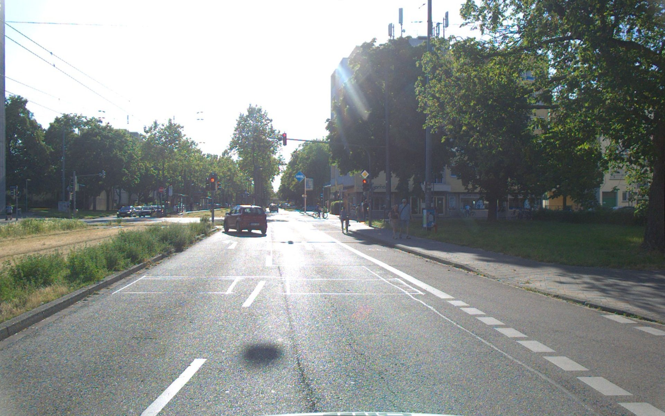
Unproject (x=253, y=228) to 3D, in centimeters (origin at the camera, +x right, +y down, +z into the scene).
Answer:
(-462, 123, 3053)

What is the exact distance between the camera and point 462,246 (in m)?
19.8

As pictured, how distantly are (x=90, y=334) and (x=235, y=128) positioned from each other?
72055mm

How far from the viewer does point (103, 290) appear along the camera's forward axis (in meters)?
9.77

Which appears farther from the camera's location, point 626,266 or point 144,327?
point 626,266

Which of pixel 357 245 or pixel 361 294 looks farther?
pixel 357 245

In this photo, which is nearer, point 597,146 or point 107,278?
point 107,278

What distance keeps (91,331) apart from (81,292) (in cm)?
278

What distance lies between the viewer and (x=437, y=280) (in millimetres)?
11606

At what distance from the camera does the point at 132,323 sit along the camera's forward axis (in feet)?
22.8

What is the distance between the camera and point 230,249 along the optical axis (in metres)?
19.7

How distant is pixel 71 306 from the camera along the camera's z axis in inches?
323

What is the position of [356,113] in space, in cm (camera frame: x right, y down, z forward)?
(133, -620, 4002)

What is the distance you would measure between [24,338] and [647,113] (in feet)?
51.2

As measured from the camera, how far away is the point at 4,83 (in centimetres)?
7286

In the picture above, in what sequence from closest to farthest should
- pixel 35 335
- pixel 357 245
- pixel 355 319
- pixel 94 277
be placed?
pixel 35 335, pixel 355 319, pixel 94 277, pixel 357 245

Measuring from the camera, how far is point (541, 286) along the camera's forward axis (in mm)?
10612

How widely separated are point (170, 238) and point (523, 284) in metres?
11.8

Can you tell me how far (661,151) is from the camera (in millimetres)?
14274

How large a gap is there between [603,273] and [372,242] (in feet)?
46.1

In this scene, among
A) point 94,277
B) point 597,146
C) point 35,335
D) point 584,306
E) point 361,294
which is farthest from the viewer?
point 597,146

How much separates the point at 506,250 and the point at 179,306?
37.9 feet

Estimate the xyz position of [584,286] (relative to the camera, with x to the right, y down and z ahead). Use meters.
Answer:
(4.57, 1.45, 10.36)
